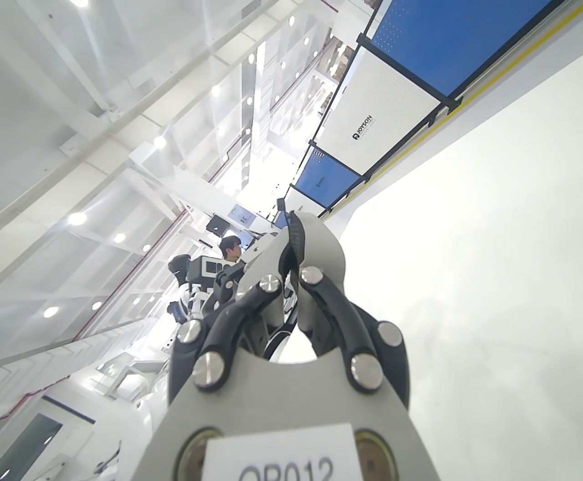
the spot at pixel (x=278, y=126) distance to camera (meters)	7.90
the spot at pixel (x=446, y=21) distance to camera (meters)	1.59
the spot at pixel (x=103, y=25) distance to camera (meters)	3.86
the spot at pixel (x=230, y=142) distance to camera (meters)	7.46
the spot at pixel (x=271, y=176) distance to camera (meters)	7.82
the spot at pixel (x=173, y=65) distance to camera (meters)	5.21
